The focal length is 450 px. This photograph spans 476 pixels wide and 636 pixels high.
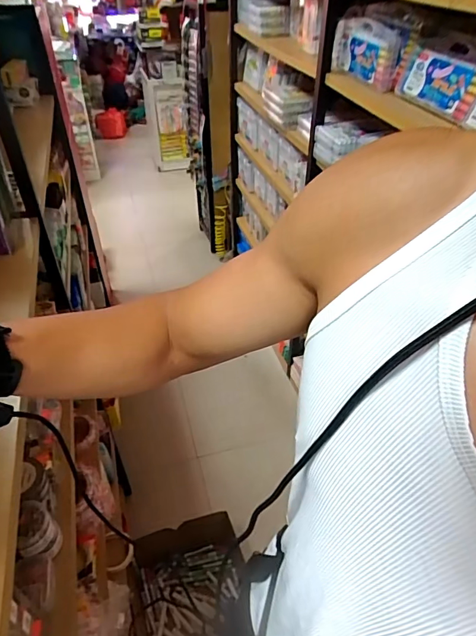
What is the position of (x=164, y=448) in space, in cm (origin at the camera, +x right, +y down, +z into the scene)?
(-26.9, 47.7, 163.4)

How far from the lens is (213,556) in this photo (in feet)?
4.558

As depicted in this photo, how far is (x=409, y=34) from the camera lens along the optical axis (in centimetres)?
98.2

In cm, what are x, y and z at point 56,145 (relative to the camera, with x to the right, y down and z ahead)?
(-60.6, -57.4, 149.0)

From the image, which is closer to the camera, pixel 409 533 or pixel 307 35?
pixel 409 533

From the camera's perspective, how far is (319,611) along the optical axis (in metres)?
0.348

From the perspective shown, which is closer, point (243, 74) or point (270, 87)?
point (270, 87)

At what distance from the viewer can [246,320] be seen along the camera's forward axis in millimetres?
380

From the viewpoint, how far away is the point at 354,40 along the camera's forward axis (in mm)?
1113

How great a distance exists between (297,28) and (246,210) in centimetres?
84.1

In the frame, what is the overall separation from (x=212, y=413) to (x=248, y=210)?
3.452 ft

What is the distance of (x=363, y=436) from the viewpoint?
278 mm

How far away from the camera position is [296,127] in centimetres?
148.5

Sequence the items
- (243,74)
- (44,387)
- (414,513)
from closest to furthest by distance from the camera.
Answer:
1. (414,513)
2. (44,387)
3. (243,74)

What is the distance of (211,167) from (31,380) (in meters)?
2.363

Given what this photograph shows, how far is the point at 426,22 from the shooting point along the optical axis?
3.126ft

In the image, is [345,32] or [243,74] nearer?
[345,32]

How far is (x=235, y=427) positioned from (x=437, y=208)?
1.536m

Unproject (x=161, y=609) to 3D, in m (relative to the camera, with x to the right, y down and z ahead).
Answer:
(-0.218, 0.834, 1.277)

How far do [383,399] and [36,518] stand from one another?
0.532 metres

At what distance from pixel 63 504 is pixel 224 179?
193.0 cm

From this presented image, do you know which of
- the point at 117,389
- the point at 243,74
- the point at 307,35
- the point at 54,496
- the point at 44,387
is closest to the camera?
the point at 44,387

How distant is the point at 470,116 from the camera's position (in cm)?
83.3
